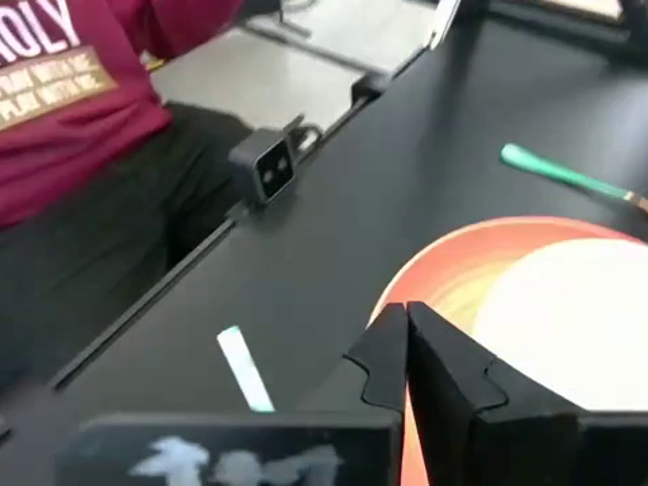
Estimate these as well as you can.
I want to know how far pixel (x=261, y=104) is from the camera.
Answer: Depth: 1.845m.
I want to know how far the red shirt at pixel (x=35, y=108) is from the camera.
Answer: Depth: 0.566m.
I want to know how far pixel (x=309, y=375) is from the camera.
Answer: Depth: 0.273m.
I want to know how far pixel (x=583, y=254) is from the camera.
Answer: Depth: 0.245m.
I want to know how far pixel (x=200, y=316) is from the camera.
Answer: Depth: 0.304m.
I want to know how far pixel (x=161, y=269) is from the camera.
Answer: Depth: 0.624m.
